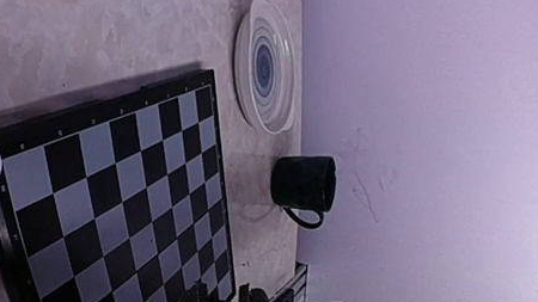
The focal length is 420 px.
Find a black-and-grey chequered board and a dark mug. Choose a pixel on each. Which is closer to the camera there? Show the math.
Black-and-grey chequered board: pixel (104, 209), depth ≈ 29.2 cm
Dark mug: pixel (301, 179), depth ≈ 62.6 cm
Comparison: 29.2 < 62.6
Closer to the camera: black-and-grey chequered board
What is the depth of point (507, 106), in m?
0.678
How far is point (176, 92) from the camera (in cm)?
38.1
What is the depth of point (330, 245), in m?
0.821
